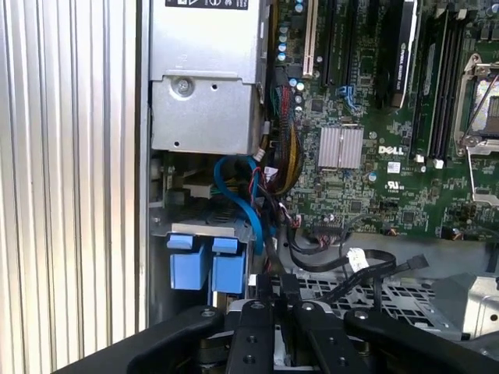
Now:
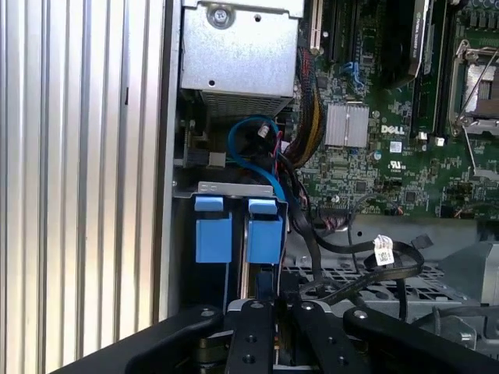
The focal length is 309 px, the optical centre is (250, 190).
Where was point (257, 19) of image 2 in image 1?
[214, 87]
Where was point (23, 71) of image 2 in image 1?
[58, 102]
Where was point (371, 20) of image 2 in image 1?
[369, 40]
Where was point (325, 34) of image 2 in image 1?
[319, 59]
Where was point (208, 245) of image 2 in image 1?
[181, 275]
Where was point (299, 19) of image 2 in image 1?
[253, 84]
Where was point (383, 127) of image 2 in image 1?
[381, 148]
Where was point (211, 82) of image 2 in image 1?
[176, 143]
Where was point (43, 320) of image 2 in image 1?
[80, 308]
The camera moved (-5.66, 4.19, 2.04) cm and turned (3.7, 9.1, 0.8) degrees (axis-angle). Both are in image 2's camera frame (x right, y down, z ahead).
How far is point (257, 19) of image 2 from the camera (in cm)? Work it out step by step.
Same point in image 1: (214, 87)
Lens distortion: small
Without the rotation = (214, 87) rotated by (-3.7, -9.1, -0.8) degrees = (163, 107)
Shift in x = 163 - 257 = -94 px
Pixels from centre = 163 - 250 = -87 px
Depth = (focal length * move right - pixels from centre * move ahead) / shift = (309 * (-5.66) - (-87) * 2.04) / (-94) = (-1748.94 - (-177.48)) / (-94) = -1571.46 / (-94) = 16.7 cm
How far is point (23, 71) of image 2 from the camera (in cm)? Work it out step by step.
Same point in image 1: (58, 102)
Lens distortion: small
Without the rotation = (58, 102) rotated by (-3.7, -9.1, -0.8) degrees = (-15, 117)
Shift in y = 117 - 71 = 46 px
Pixels from centre = 117 - 190 = -73 px
Depth = (focal length * move down - pixels from centre * move ahead) / shift = (309 * 4.19 - (-73) * 2.04) / 46 = (1294.71 - (-148.92)) / 46 = 1443.63 / 46 = 31.4 cm
